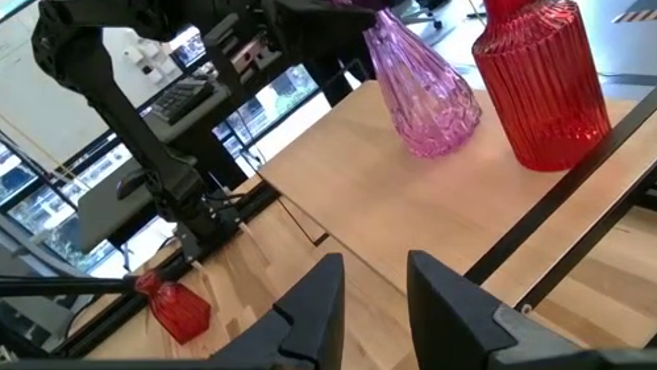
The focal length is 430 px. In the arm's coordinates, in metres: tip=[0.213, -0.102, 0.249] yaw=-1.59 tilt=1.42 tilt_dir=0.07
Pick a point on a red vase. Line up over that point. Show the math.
Red vase: pixel (532, 55)
Going straight down, the gripper lands: below the picture
Offset right in the picture: about 0.091 m
Offset up in the picture: about 0.150 m
Picture right, in the arm's axes = (cos(yaw), sin(yaw)) = (cos(-1.59), sin(-1.59)) = (-0.019, -1.000)
Picture up, in the arm's axes = (-sin(yaw), cos(yaw)) = (1.000, -0.019)
Move = offset right * picture right + offset up * picture up = 0.091 * (-0.019, -1.000) + 0.150 * (1.000, -0.019) = (0.148, -0.094) m
Goal = tip + move = (0.213, -0.102) + (0.148, -0.094) = (0.361, -0.196) m
Distance to move = sqrt(0.148^2 + (-0.094)^2) = 0.175 m
Lined up to begin with (within 0.02 m)? 0.175 >= 0.02, so no
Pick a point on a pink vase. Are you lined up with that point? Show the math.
Pink vase: pixel (427, 95)
Going straight down, the gripper lands: below the picture
Offset right in the picture: about 0.036 m
Offset up in the picture: about 0.241 m
Picture right, in the arm's axes = (cos(yaw), sin(yaw)) = (cos(-1.59), sin(-1.59)) = (-0.019, -1.000)
Picture up, in the arm's axes = (-sin(yaw), cos(yaw)) = (1.000, -0.019)
Move = offset right * picture right + offset up * picture up = 0.036 * (-0.019, -1.000) + 0.241 * (1.000, -0.019) = (0.240, -0.041) m
Goal = tip + move = (0.213, -0.102) + (0.240, -0.041) = (0.453, -0.143) m
Distance to move = sqrt(0.240^2 + (-0.041)^2) = 0.243 m
Lined up (within 0.02 m)? 0.243 >= 0.02, so no
